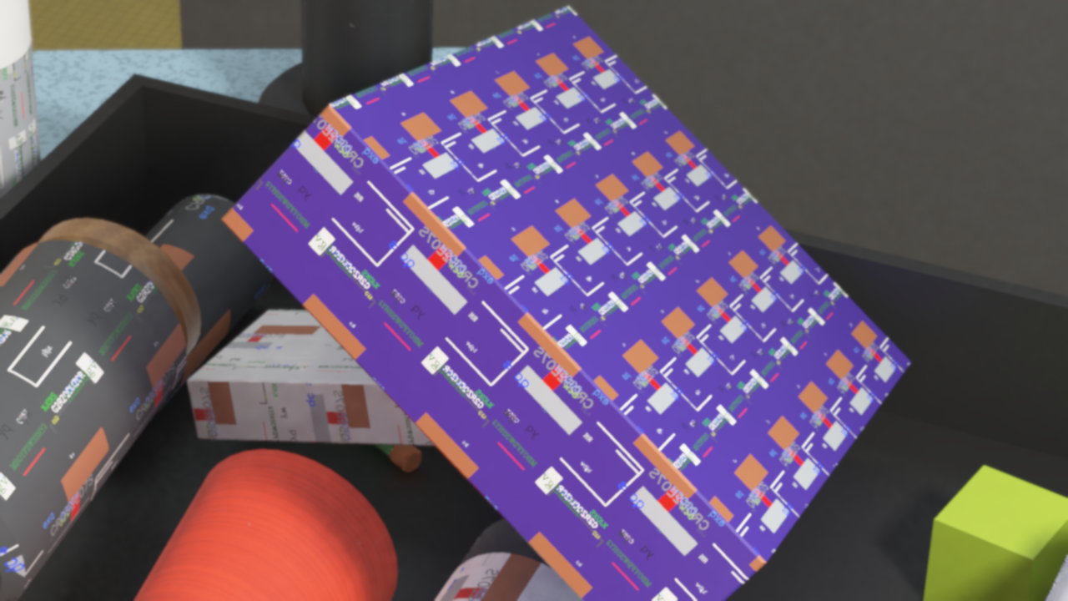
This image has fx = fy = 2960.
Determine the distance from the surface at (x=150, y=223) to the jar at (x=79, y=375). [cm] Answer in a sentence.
From the surface at (x=150, y=223) to the jar at (x=79, y=375) it is 28 centimeters.
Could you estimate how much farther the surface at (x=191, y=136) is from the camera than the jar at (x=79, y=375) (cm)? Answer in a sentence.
Subtracting the depth of the jar at (x=79, y=375) from that of the surface at (x=191, y=136) gives 24 centimeters.
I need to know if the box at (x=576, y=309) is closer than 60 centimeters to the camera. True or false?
false
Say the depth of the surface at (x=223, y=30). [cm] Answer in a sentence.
The surface at (x=223, y=30) has a depth from the camera of 177 centimeters.
